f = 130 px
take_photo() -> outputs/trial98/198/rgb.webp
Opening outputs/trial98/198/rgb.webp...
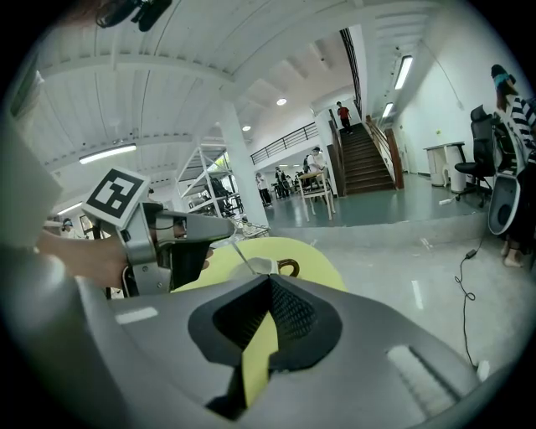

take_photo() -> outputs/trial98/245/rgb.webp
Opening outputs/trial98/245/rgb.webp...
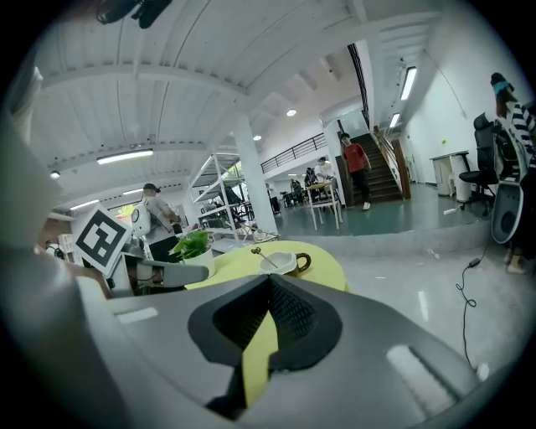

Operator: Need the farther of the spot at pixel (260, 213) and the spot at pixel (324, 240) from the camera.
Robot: spot at pixel (260, 213)
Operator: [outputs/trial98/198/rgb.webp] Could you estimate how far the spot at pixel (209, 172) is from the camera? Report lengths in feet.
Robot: 5.5
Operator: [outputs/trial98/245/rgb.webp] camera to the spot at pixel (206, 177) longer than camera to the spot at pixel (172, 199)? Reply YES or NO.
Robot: NO
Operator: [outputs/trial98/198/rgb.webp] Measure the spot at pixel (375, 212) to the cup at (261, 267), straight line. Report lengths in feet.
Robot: 6.0
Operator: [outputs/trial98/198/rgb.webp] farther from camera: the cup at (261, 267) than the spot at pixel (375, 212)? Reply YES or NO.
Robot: NO
